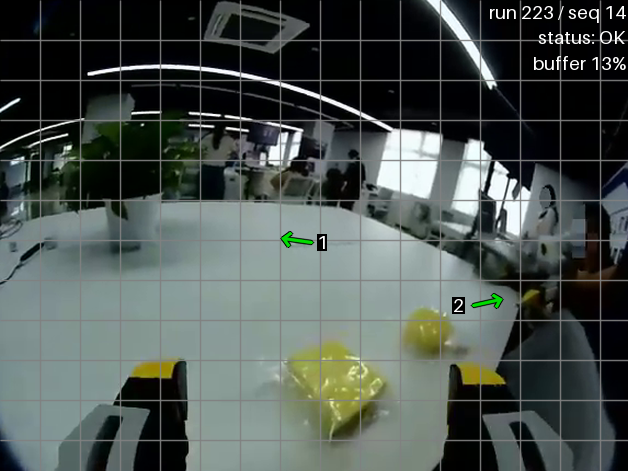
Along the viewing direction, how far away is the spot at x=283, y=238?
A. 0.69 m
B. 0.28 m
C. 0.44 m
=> A
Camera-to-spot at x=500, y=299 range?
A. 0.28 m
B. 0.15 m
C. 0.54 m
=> C
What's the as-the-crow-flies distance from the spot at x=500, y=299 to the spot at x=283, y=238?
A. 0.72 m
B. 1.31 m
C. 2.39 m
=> A
